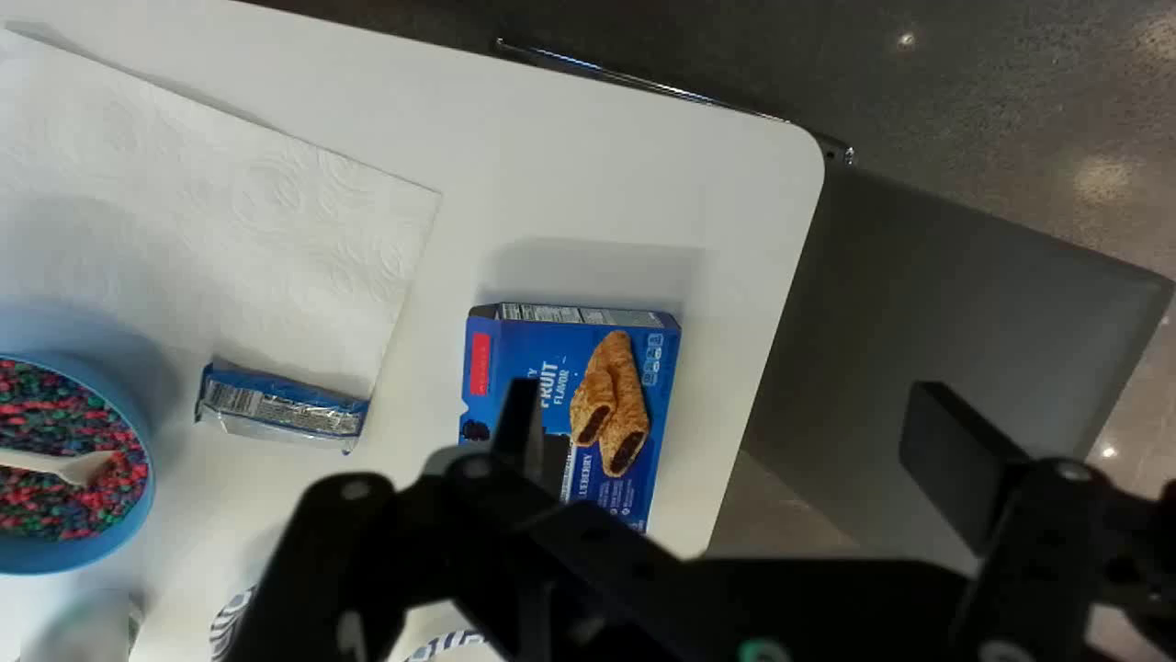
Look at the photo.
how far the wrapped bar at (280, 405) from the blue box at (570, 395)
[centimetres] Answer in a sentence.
The wrapped bar at (280, 405) and the blue box at (570, 395) sit about 22.3 centimetres from each other.
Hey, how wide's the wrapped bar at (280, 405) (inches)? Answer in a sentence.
The estimated width of the wrapped bar at (280, 405) is 1.9 inches.
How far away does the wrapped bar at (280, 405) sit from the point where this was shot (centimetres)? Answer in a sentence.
The distance between the lens and the wrapped bar at (280, 405) is 51.9 centimetres.
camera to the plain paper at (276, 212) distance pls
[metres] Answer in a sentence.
In camera coordinates, the plain paper at (276, 212) has a depth of 0.483 metres.
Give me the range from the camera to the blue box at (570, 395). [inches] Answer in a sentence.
In camera coordinates, the blue box at (570, 395) has a depth of 21.1 inches.
